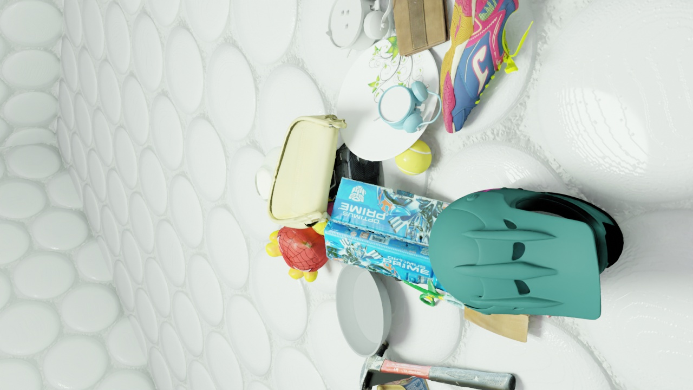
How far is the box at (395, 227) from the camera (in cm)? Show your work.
Edge pixels: (328, 257), (443, 287)
True size across the line of sight: about 21.5 cm
Size in pixels = sqrt((443 - 328)^2 + (287 - 257)^2) = 119 px
Focal length: about 500 px
Depth = focal length * true size / size in pixels = 500 * 21.5 / 119 = 90.3 cm
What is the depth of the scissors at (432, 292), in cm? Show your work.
Edge pixels: (402, 281), (464, 307)
True size across the line of sight: about 12.4 cm
Size in pixels = sqrt((464 - 402)^2 + (307 - 281)^2) = 67 px
Depth = focal length * true size / size in pixels = 500 * 12.4 / 67 = 92.5 cm
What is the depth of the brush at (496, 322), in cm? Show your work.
Edge pixels: (464, 317), (528, 325)
True size across the line of sight: about 10.9 cm
Size in pixels = sqrt((528 - 464)^2 + (325 - 317)^2) = 64 px
Depth = focal length * true size / size in pixels = 500 * 10.9 / 64 = 85.2 cm
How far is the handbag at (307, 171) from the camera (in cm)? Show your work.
Edge pixels: (317, 115), (293, 228)
True size across the line of sight: about 22.6 cm
Size in pixels = sqrt((317 - 293)^2 + (228 - 115)^2) = 116 px
Depth = focal length * true size / size in pixels = 500 * 22.6 / 116 = 97.4 cm
